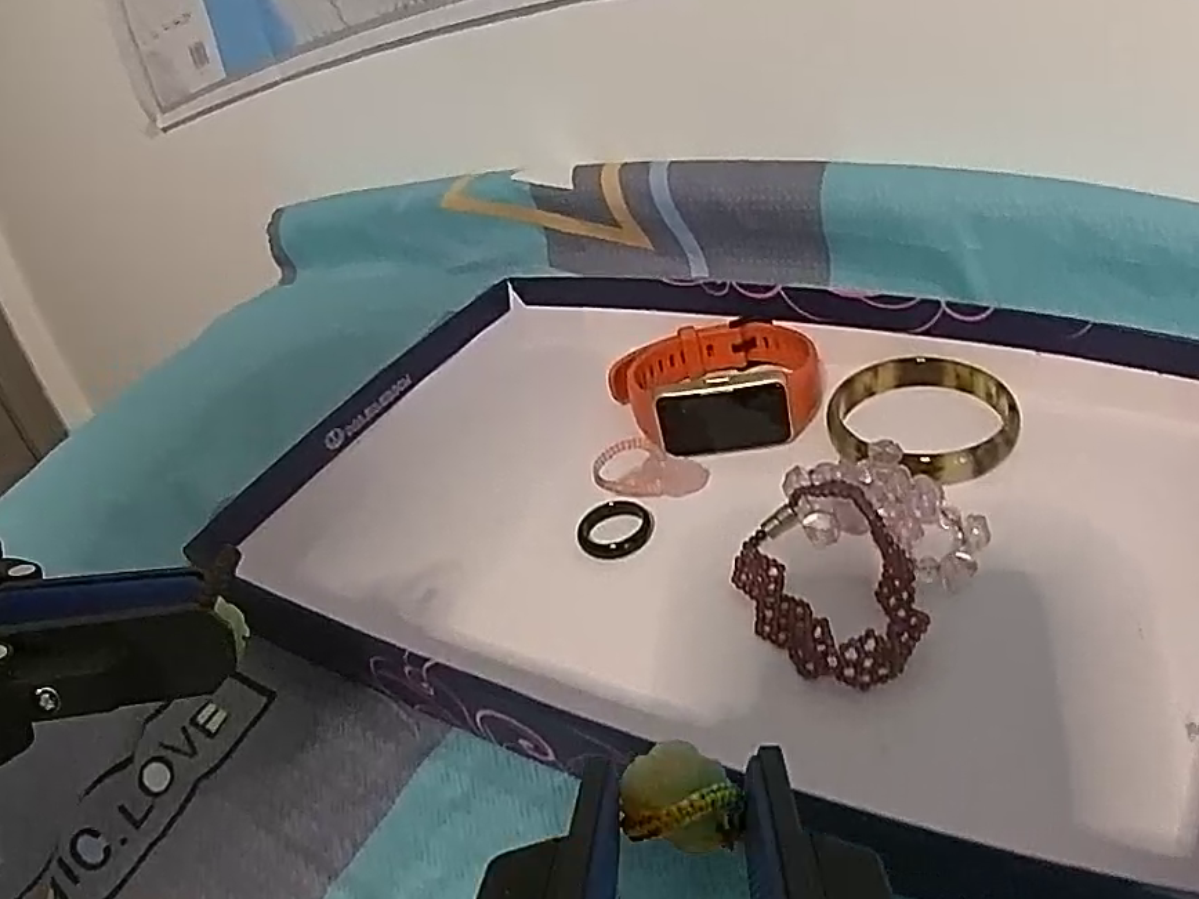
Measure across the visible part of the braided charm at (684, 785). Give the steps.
True size ≈ 1.5 cm
Opposite edges: (672, 845), (692, 746)
Size in the image = √((692 - 672)² + (845 - 746)²) = 101 px
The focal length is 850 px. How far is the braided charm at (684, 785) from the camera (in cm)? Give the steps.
Depth = focal length · true size / size in the image = 850 · 1.5 / 101 = 12.6 cm
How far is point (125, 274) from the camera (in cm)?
80.2
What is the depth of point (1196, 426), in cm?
23.5
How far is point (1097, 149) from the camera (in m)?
0.283
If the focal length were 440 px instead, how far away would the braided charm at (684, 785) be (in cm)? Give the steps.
Depth = focal length · true size / size in the image = 440 · 1.5 / 101 = 6.5 cm
